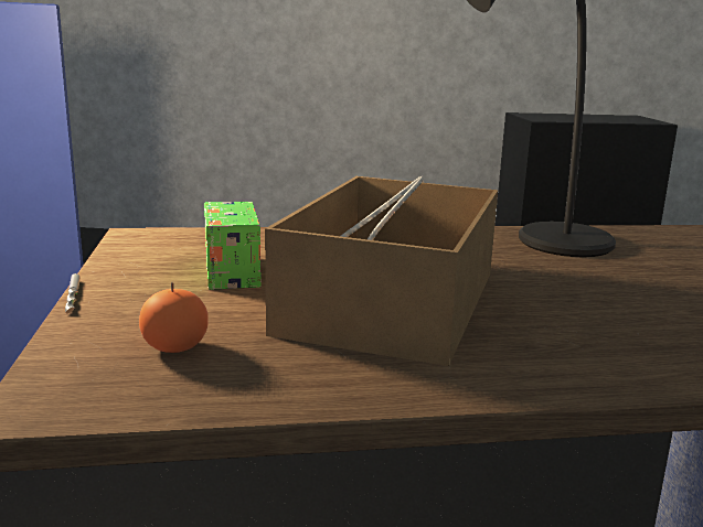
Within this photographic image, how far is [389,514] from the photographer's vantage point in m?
1.913

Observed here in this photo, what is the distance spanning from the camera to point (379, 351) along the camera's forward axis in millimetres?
729

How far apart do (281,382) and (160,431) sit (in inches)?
4.95

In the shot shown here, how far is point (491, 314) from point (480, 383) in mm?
177

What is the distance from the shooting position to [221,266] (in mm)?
887

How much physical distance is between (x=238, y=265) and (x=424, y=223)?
0.265m

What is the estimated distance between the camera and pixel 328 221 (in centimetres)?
89.5

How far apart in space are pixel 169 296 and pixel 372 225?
378mm

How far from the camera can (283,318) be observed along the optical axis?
75.4 centimetres

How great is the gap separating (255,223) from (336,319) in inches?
8.38

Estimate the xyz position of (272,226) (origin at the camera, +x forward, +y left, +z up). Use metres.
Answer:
(0.737, 0.082, 0.038)

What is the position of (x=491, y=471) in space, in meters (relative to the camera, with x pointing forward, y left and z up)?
(2.105, -0.419, -0.622)

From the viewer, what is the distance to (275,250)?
733 mm

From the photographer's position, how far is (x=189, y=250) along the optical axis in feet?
3.419

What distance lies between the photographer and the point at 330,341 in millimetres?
743

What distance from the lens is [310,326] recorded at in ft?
2.448

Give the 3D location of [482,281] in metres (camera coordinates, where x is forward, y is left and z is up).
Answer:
(0.903, -0.169, -0.024)

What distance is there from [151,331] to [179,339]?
0.089ft
